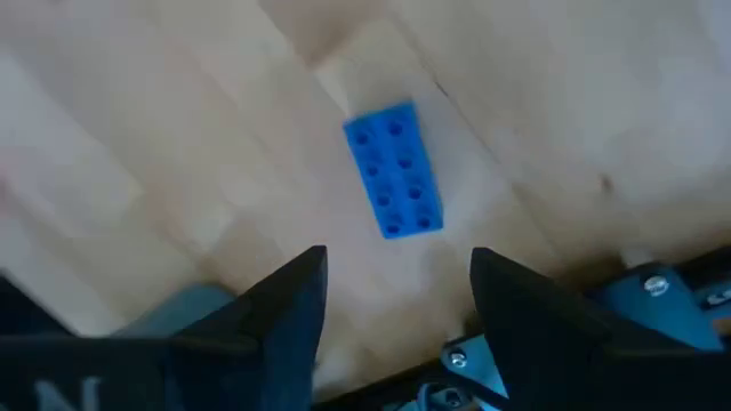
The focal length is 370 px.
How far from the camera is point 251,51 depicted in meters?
0.19

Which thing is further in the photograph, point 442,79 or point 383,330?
point 383,330

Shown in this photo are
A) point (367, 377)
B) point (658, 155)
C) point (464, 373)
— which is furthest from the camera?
point (367, 377)

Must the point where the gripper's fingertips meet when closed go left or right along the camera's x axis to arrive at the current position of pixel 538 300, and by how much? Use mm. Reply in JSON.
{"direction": "right", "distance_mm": 24}

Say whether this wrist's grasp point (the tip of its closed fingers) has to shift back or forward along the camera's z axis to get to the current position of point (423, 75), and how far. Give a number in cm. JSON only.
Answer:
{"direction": "forward", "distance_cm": 6.8}

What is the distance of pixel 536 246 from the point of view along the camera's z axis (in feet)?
0.67

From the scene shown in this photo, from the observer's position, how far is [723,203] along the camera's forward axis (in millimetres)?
174

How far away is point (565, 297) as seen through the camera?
71mm

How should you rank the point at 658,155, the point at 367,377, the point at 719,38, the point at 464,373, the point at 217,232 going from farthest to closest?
the point at 367,377 → the point at 217,232 → the point at 464,373 → the point at 658,155 → the point at 719,38

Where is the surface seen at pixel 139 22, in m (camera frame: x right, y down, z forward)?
(-0.121, -0.097, 0.196)

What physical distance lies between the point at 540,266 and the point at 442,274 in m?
0.06

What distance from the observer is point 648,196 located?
0.18 metres

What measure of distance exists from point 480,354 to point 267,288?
165 millimetres

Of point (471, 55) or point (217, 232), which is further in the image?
point (217, 232)

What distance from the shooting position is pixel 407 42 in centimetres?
17.3

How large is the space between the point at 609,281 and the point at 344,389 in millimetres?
211

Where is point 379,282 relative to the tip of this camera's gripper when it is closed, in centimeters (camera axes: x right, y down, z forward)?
(0.0, 3.4, 13.0)

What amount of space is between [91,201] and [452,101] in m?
0.26

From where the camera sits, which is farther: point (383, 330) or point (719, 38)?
point (383, 330)

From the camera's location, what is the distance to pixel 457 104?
18.0 cm

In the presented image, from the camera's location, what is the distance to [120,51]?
0.675 feet

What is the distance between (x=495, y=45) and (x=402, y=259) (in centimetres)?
12.8

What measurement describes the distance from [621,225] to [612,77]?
3.03 inches

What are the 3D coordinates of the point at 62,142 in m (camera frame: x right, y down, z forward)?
(-0.203, -0.041, 0.244)

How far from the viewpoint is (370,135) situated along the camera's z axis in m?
0.18

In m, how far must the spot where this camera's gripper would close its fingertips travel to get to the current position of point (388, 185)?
0.08

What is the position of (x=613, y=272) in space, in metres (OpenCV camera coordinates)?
(0.139, 0.039, 0.201)
